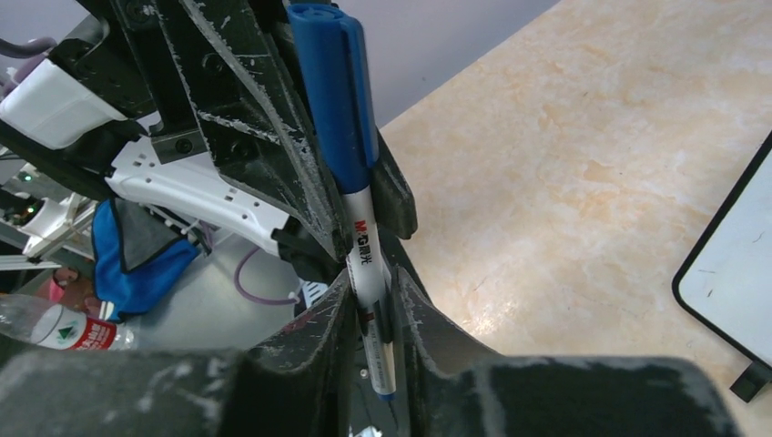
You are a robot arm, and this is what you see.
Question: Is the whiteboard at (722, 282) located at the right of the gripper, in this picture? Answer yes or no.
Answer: Yes.

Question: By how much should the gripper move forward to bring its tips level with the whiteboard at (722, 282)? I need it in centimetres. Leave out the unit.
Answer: 7.3

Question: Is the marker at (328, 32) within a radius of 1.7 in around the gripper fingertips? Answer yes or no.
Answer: No.

